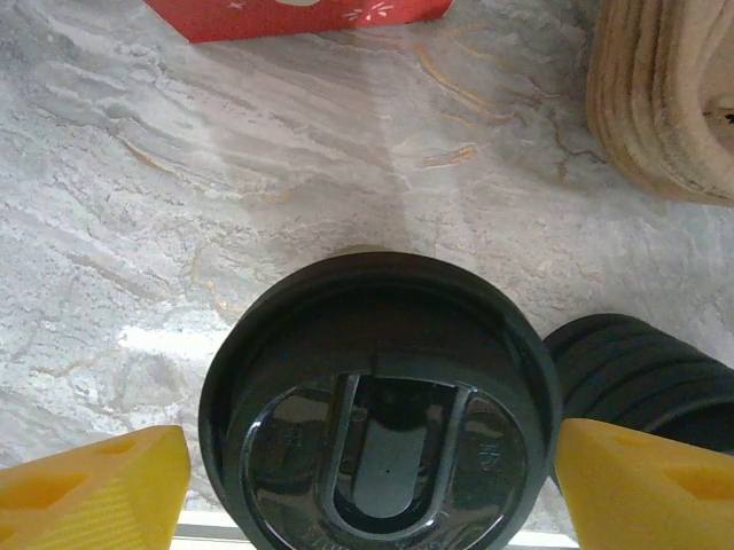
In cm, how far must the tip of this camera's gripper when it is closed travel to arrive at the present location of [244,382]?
3.1

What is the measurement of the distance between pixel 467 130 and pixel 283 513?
0.170 metres

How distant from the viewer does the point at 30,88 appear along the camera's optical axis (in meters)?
0.190

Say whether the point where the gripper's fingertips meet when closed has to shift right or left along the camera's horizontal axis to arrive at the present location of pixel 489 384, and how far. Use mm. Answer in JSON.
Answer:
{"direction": "right", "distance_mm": 22}

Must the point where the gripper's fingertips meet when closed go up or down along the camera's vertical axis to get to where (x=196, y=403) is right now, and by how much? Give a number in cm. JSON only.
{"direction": "down", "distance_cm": 2.9}

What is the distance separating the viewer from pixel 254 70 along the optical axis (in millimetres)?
193

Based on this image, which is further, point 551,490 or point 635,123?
point 551,490

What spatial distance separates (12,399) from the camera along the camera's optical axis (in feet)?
0.722

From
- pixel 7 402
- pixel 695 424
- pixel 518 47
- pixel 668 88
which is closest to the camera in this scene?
pixel 668 88

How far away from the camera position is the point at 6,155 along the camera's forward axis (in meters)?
0.195

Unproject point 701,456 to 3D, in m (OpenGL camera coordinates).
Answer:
(0.054, -0.030, -0.072)

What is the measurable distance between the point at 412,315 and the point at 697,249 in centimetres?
20.1

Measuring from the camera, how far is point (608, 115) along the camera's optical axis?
14.9 centimetres

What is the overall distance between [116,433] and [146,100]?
164 millimetres

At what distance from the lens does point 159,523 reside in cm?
8.3

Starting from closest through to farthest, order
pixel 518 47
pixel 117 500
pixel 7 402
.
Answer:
pixel 117 500 < pixel 518 47 < pixel 7 402

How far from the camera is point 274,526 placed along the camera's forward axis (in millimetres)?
99

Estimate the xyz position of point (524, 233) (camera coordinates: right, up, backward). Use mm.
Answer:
(74, 20, -213)

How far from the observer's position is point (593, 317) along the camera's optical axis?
221 millimetres

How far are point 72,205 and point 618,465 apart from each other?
0.226 meters

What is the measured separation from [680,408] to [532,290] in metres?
0.082

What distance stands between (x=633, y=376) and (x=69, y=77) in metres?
0.263

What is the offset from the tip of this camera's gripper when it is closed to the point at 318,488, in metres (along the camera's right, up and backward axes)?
(-0.012, -0.010, -0.002)

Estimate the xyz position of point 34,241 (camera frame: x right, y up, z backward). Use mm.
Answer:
(-153, 16, -204)

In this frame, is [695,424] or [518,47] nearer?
[695,424]

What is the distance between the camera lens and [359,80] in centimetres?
19.5

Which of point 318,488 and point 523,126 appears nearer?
point 318,488
